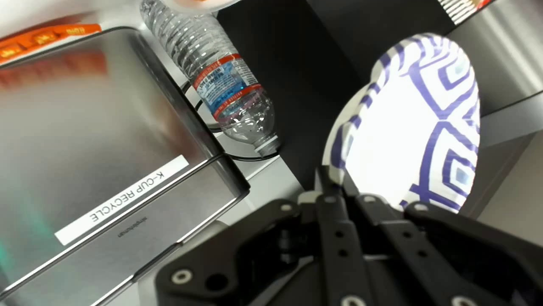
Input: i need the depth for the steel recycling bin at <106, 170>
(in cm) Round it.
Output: 28 centimeters
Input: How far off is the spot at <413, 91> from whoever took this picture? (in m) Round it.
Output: 0.19 meters
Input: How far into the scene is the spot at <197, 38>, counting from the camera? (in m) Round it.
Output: 0.29 meters
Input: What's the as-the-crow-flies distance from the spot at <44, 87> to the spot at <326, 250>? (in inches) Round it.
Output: 12 inches
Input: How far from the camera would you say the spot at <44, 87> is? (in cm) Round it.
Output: 28 centimeters
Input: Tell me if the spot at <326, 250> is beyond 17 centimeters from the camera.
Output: no
